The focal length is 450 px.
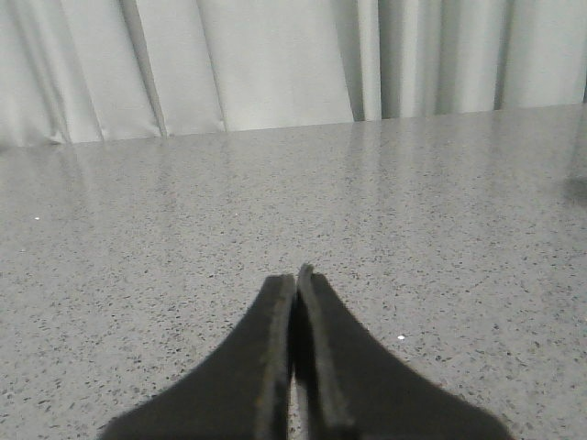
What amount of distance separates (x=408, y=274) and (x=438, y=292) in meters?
0.025

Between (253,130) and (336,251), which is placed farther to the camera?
(253,130)

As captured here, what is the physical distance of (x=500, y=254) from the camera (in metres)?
0.301

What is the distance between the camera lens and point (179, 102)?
24.96 inches

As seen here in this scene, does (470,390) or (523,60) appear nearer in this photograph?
(470,390)

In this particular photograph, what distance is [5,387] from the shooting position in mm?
220

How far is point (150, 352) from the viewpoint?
23.6 cm

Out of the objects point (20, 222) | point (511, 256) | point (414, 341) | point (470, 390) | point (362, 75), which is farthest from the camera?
point (362, 75)

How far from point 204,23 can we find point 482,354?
54.6 cm

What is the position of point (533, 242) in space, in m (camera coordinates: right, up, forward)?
(0.165, -0.030, 0.313)

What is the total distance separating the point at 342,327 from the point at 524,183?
38.0 cm

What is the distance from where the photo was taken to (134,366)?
8.97 inches

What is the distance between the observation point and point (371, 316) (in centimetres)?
25.0

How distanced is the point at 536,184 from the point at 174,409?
418 millimetres

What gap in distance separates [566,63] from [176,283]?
0.654 meters

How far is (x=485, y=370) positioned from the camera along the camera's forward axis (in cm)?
20.9

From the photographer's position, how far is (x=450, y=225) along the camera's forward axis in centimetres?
34.3

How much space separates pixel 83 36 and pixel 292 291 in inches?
23.66

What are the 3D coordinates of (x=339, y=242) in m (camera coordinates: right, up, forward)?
(0.034, -0.032, 0.331)

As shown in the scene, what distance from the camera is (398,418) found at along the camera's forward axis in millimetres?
60

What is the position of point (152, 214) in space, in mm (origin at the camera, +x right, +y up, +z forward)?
(-127, -14, 405)

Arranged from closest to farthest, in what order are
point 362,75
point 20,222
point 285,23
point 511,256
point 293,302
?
point 293,302
point 511,256
point 20,222
point 285,23
point 362,75

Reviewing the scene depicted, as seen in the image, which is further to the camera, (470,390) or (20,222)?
(20,222)
